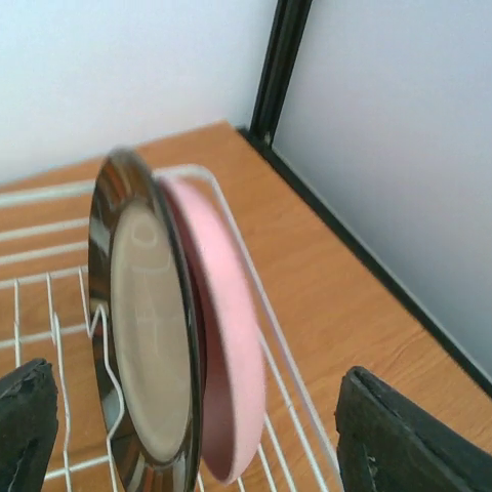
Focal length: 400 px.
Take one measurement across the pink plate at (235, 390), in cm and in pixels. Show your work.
Actual size ≈ 14.4 cm
Edges: (201, 194), (243, 471)
Apparent size = sqrt((243 - 201)^2 + (471 - 194)^2) = 280 px
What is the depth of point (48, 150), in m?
0.485
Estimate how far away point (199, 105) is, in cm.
54.6
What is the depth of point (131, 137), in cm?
53.3
